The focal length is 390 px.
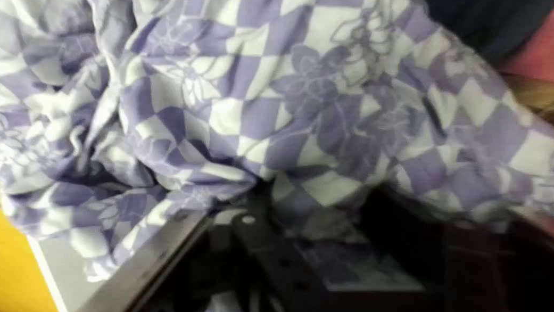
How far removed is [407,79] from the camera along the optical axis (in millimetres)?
122

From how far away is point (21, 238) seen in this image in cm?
52.3

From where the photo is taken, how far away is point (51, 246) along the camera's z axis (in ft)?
0.769

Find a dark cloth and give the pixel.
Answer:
(492,5)

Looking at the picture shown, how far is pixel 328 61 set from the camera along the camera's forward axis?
0.111 m

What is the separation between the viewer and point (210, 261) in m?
0.107

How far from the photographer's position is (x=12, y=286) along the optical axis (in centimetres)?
57.9

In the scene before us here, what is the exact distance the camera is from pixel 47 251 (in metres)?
0.233

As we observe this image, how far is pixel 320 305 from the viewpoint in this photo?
0.080 m
